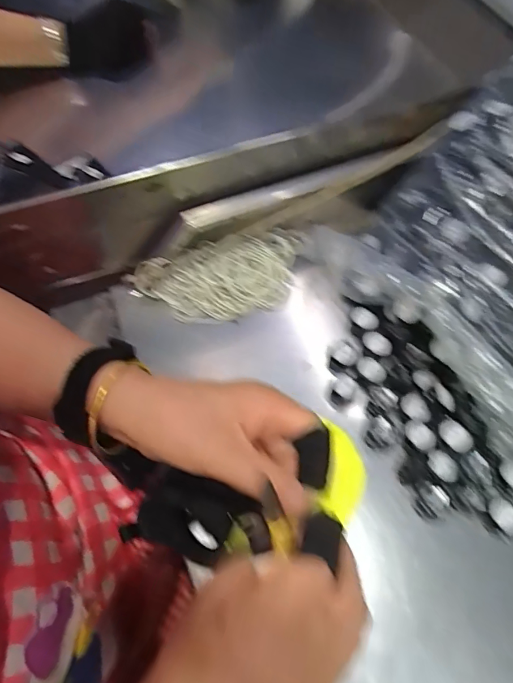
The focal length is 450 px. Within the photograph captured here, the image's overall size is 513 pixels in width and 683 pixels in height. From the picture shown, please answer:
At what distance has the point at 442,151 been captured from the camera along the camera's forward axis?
0.428m

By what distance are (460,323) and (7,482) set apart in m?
0.380

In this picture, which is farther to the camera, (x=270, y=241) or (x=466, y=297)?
(x=270, y=241)

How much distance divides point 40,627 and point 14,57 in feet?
2.273

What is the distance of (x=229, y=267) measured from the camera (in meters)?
0.471

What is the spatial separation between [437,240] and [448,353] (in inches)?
4.32

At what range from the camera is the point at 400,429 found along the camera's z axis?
390mm

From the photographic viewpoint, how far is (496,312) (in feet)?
1.271

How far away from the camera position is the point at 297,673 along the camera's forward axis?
0.198 metres

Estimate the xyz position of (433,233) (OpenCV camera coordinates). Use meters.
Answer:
(0.165, -0.101, 0.422)

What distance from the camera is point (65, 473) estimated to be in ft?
1.254

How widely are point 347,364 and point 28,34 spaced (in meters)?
0.613

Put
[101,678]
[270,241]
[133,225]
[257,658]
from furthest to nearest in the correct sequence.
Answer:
[270,241], [133,225], [101,678], [257,658]

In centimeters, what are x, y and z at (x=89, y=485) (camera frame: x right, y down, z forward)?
(-14.2, 12.3, 38.4)

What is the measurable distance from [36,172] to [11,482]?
0.279 m

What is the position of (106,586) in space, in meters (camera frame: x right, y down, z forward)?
(-0.118, 0.192, 0.355)

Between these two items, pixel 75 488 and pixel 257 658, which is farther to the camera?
pixel 75 488

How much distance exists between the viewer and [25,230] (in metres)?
0.403

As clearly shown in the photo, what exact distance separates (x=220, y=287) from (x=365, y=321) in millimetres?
149

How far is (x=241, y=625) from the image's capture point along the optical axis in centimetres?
21.1

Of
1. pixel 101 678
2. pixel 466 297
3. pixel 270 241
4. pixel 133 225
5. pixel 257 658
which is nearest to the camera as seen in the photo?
pixel 257 658

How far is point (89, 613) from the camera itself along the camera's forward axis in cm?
32.5

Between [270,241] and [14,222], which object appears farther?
[270,241]
